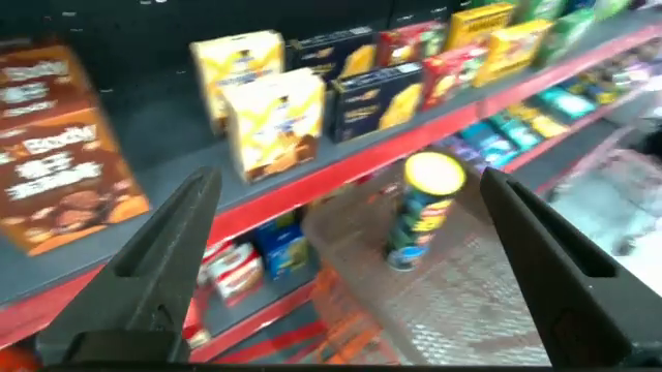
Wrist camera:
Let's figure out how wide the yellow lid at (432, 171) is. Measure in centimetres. 7.5 centimetres
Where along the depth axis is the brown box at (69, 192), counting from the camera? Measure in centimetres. 36.8 centimetres
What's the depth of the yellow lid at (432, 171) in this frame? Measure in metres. 0.439 metres
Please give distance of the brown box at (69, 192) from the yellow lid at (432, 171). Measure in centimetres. 41.9 centimetres
